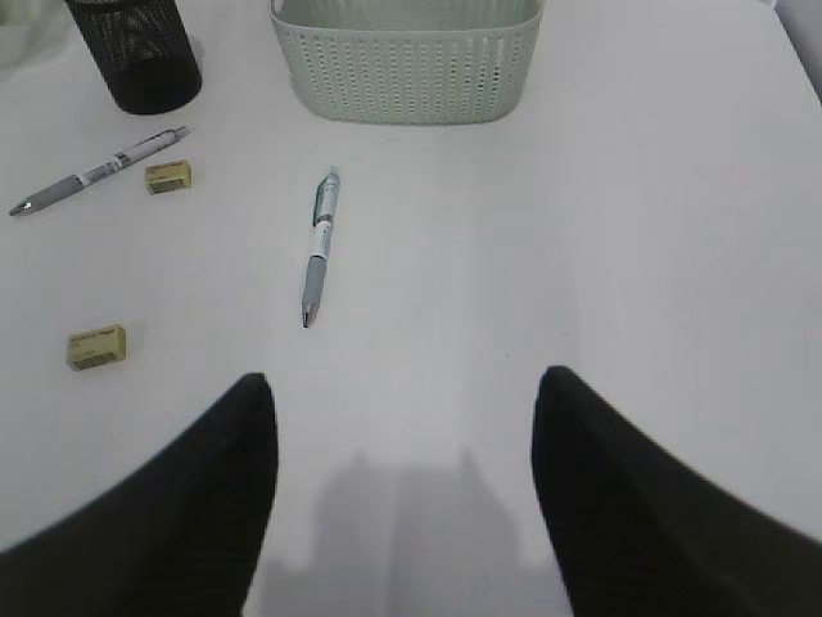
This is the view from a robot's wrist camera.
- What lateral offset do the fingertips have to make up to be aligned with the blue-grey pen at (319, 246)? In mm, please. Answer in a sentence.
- Taken left-right from the claw, the blue-grey pen at (319, 246) is located 55 millimetres to the left.
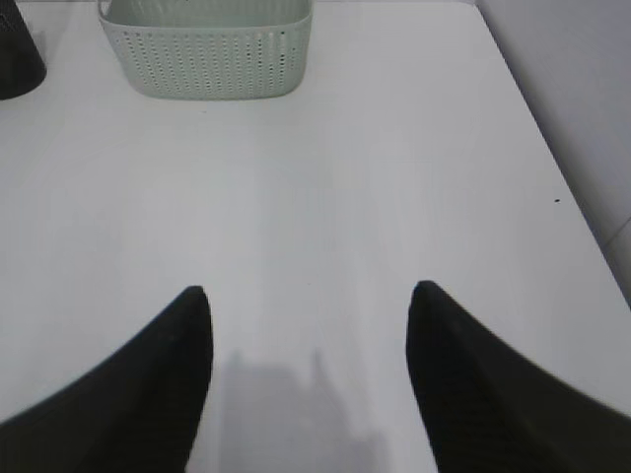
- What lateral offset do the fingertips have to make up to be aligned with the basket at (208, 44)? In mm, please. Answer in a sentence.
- Taken left-right from the claw, the basket at (208, 44) is located 90 millimetres to the left.
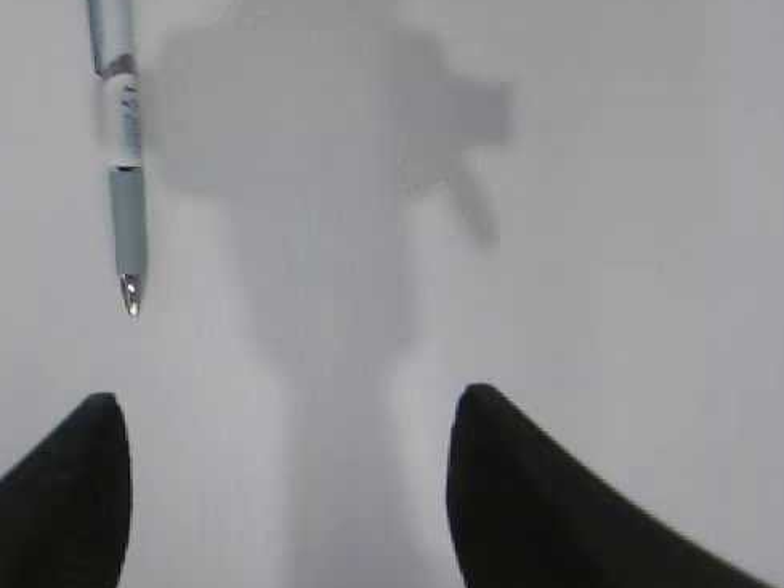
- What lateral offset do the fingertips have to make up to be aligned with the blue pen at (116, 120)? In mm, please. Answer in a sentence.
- Taken left-right from the claw, the blue pen at (116, 120) is located 59 millimetres to the left.
